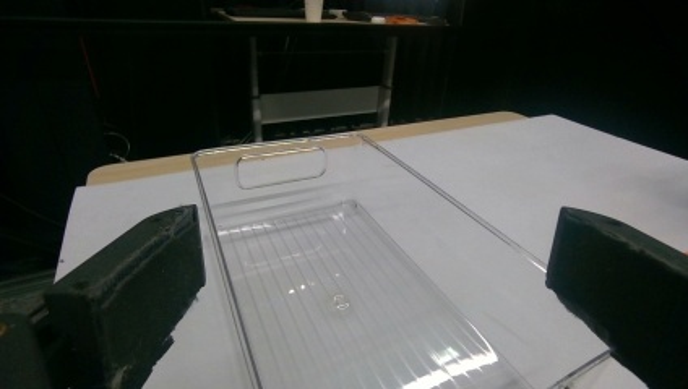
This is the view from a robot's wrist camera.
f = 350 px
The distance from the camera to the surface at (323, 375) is 21.4 cm.
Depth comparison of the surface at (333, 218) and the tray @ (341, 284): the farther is the surface at (333, 218).
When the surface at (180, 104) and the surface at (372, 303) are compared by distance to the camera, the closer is the surface at (372, 303).
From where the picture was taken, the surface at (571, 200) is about 41.7 cm away.
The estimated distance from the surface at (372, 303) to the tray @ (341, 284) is 3.0 cm.
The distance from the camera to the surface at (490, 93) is 110.6 cm.
